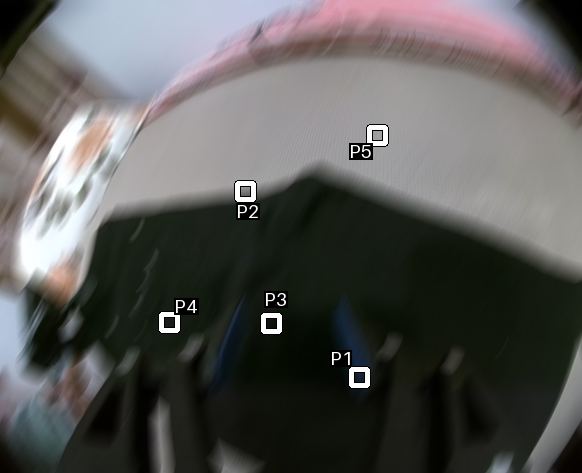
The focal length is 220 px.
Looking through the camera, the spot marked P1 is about 7.0 cm away.
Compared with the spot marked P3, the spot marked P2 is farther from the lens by 7.0 cm.
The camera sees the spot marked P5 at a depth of 17.4 cm.
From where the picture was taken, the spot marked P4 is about 16.7 cm away.
